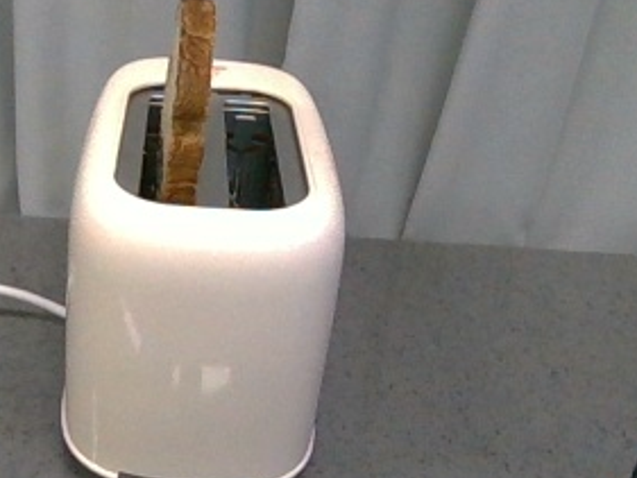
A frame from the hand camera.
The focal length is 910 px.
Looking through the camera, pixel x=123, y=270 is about 15 inches away.
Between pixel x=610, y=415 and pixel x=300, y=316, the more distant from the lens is pixel x=610, y=415.
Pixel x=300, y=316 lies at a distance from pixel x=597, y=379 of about 11 inches.
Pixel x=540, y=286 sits 28 inches from the camera.
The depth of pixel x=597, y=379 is 24 inches.
